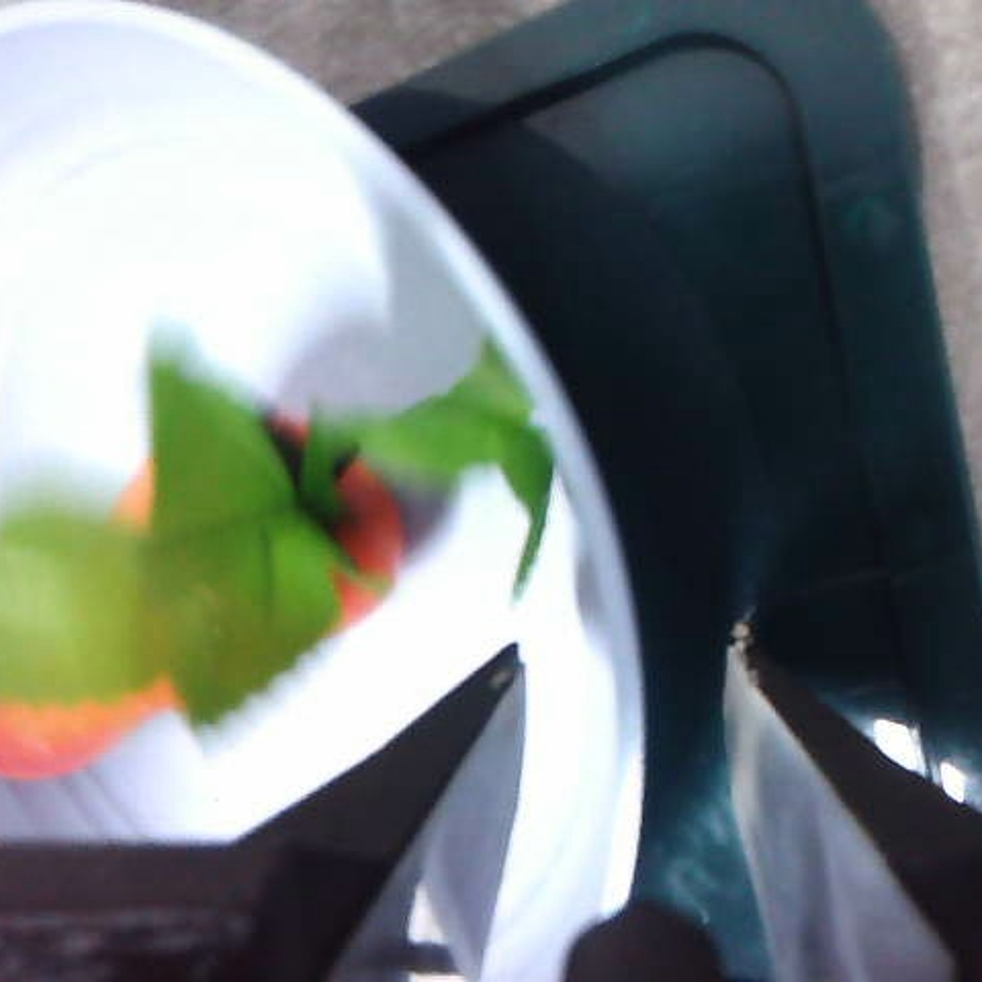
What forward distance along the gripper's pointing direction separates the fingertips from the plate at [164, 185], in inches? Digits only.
2.4
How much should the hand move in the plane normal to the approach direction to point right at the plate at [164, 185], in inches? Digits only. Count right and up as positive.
[-3.1, 2.5]
